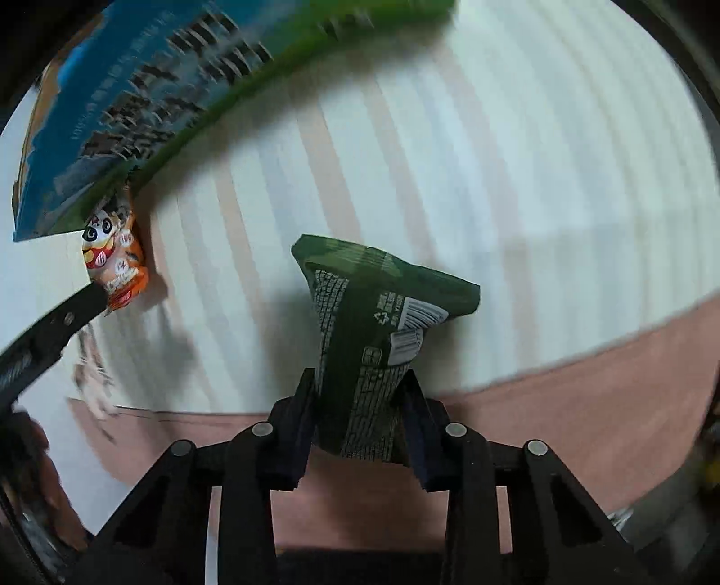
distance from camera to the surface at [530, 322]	5 inches.
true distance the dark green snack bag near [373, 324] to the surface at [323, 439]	2 inches.
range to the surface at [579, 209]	4 inches.
